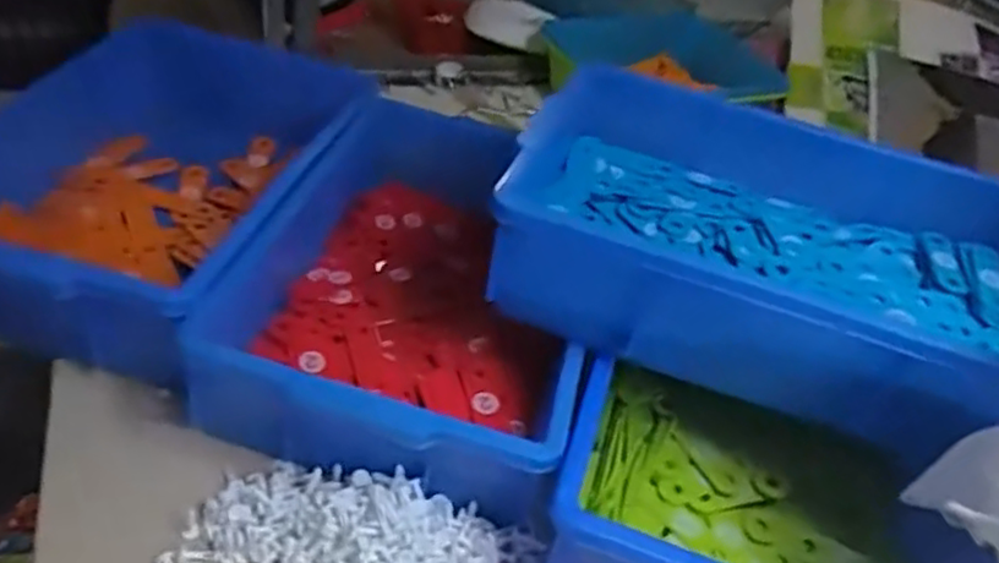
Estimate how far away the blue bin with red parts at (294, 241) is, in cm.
62.3
